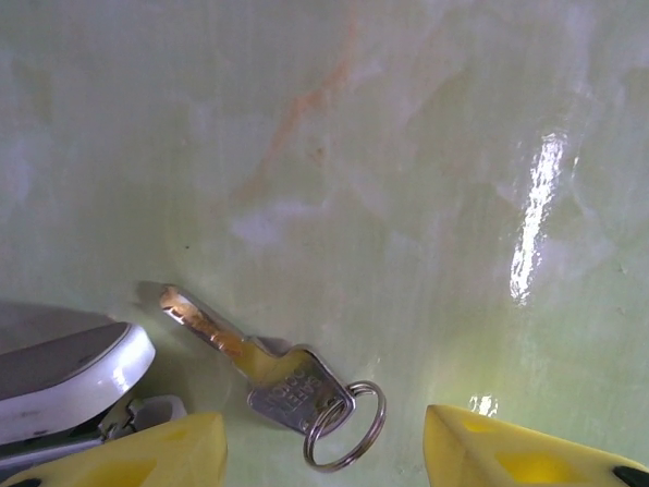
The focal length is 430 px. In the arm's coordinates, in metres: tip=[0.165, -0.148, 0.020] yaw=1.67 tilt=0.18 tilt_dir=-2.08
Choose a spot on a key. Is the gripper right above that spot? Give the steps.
Key: pixel (254, 365)
Where the gripper would land: (330, 399)
Error right in the image: about -0.018 m
Error up in the image: about 0.008 m
Image right, in the arm's axes = (cos(yaw), sin(yaw)) = (cos(1.67), sin(1.67)) = (-0.099, 0.995)
Image up, in the arm's axes = (-sin(yaw), cos(yaw)) = (-0.995, -0.099)
Move = error right * image right + error up * image up = -0.018 * (-0.099, 0.995) + 0.008 * (-0.995, -0.099) = (-0.006, -0.019) m
New position = tip + move = (0.165, -0.148) + (-0.006, -0.019) = (0.159, -0.167) m
Length of the move = sqrt((-0.006)^2 + (-0.019)^2) = 0.01992 m
Lined up (within 0.02 m)? 0.01992 < 0.02, so yes
